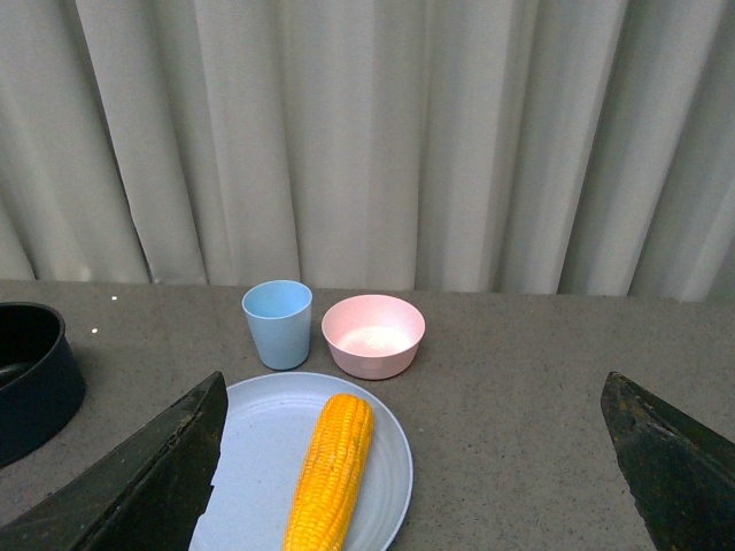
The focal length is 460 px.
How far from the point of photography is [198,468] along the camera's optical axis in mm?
85

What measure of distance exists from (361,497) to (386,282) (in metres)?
0.356

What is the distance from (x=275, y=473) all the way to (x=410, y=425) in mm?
140

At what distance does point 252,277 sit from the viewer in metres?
0.694

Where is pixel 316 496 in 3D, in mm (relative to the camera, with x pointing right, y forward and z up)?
(-39, 342, -162)

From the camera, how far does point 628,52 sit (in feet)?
1.770

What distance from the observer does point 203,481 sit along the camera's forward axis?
0.290ft

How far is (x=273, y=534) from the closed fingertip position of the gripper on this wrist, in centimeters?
33.0

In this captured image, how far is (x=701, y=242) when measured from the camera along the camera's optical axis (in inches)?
24.53

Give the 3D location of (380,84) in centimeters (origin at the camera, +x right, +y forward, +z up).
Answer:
(1.5, 52.8, 22.8)

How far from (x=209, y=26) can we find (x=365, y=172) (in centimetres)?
23.9

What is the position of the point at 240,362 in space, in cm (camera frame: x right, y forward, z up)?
(-15.4, 55.1, -9.8)

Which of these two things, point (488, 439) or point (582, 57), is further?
point (582, 57)

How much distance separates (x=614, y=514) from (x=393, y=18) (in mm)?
531

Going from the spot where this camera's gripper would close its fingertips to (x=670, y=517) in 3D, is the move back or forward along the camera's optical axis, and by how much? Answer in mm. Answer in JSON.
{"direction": "back", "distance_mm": 20}

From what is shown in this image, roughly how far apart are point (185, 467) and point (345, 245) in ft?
1.925

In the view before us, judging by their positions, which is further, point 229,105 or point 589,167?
point 589,167

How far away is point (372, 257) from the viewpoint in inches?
26.09

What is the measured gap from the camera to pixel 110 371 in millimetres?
538

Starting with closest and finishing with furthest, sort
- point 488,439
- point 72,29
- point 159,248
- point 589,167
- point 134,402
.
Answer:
point 488,439 < point 134,402 < point 72,29 < point 589,167 < point 159,248

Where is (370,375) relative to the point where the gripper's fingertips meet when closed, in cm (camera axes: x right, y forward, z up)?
(-0.5, 41.2, -8.4)

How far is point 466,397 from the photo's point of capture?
498 mm

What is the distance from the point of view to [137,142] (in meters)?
0.565

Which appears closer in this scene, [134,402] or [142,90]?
[134,402]

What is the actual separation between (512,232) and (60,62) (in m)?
0.626

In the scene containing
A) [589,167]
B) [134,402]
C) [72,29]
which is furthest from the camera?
[589,167]

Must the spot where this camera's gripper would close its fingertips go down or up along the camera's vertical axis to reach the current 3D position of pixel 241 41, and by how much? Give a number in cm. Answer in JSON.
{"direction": "up", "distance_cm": 29.0}
